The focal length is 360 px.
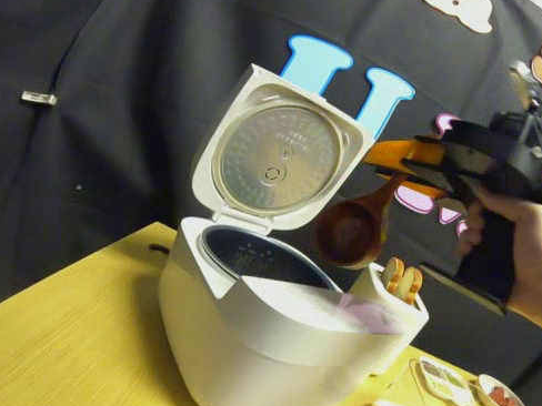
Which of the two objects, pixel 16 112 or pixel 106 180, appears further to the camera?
pixel 106 180

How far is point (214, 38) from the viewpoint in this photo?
0.76 meters

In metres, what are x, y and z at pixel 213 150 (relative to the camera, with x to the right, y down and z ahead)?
(-0.074, -0.081, 0.462)

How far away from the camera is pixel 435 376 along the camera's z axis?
62.6 cm

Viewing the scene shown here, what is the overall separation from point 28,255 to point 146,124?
1.563 feet

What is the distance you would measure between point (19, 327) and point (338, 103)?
0.78m

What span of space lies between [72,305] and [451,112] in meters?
0.92

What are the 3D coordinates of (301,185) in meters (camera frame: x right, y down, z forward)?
(0.047, -0.031, 0.547)

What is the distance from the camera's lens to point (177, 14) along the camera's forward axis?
73.1 centimetres

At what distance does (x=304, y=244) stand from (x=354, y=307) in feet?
1.65

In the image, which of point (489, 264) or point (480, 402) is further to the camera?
point (480, 402)

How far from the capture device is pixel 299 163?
526 mm

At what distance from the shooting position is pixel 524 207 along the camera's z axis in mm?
219

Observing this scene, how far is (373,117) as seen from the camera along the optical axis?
2.622ft

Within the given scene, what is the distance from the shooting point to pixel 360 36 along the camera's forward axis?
2.534ft

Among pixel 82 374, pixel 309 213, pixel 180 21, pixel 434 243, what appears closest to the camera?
pixel 82 374

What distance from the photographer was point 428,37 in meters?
0.77

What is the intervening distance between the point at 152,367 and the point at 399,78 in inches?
33.41

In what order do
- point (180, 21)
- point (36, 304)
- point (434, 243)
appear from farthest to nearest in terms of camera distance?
point (434, 243), point (180, 21), point (36, 304)

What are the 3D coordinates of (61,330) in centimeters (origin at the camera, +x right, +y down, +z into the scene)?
(-24.1, 15.5, 33.0)

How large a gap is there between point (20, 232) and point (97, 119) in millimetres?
367

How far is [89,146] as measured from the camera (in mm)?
760

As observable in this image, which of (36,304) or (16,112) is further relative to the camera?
(16,112)
